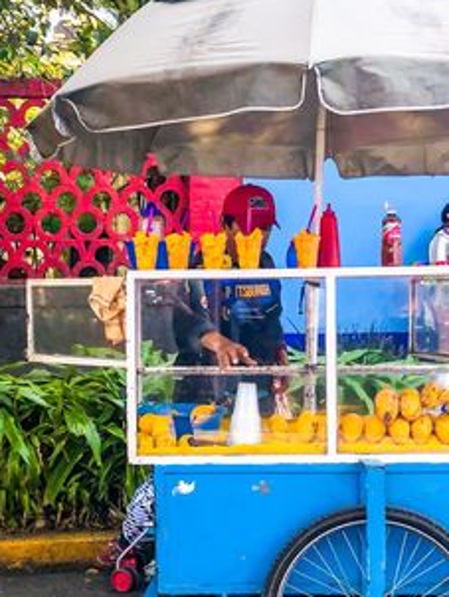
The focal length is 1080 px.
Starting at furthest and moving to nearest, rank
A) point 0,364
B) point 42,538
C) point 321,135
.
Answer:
point 0,364 > point 42,538 > point 321,135

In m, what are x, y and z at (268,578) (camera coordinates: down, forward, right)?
(0.91, 3.48, 0.14)

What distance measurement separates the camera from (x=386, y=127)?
15.9 ft

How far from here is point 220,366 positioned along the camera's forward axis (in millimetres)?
3666

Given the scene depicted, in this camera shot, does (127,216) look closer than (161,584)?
No

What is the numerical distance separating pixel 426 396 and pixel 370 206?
5604 mm

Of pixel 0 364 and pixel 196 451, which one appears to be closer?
pixel 196 451

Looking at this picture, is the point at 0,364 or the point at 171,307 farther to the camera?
the point at 0,364

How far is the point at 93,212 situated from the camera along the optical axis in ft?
27.2

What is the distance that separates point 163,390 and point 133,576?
1.50 metres

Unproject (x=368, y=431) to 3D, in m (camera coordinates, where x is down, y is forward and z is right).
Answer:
(0.45, 3.64, 0.48)

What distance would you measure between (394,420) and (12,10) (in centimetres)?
342

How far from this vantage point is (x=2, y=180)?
8128 mm

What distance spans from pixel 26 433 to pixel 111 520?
0.63m

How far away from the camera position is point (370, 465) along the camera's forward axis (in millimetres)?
3517

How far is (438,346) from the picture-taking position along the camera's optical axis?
392 cm

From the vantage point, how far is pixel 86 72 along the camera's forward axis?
378 centimetres

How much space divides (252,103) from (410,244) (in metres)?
5.97

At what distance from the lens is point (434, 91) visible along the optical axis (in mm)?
3306

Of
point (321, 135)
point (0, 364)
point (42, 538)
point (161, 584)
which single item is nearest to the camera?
point (161, 584)

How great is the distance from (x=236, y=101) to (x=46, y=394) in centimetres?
279

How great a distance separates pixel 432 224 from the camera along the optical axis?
30.0ft

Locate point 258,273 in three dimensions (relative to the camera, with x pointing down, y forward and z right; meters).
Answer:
(-0.08, 3.55, 0.11)
